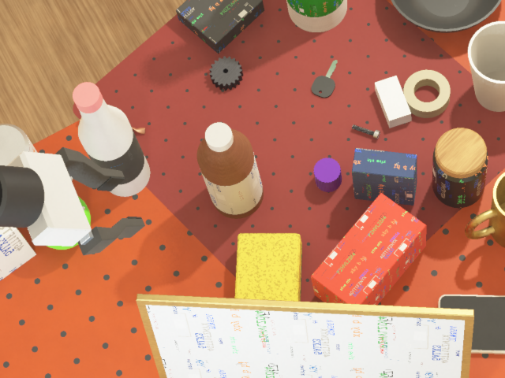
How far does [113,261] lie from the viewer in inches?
67.33

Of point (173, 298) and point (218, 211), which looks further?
point (218, 211)

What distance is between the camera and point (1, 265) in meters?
1.686

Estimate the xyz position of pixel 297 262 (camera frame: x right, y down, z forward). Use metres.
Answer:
(0.052, 0.086, 1.645)

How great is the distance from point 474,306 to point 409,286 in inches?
3.13

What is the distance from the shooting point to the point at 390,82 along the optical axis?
1734 mm

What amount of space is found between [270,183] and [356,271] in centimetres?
19.0

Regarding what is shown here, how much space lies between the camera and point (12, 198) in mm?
1287

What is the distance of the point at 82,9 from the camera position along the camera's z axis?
2776 millimetres

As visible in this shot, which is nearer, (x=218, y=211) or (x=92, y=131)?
(x=92, y=131)

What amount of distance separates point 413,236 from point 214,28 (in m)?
0.387

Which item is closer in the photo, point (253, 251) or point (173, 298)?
point (173, 298)

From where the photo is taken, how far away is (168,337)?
4.984 feet

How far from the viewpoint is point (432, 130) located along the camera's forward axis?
1.728 m

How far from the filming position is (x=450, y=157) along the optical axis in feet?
5.238

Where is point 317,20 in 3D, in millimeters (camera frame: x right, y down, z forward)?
(81, -211, 1764)

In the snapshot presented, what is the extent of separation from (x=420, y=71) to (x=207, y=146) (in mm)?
317
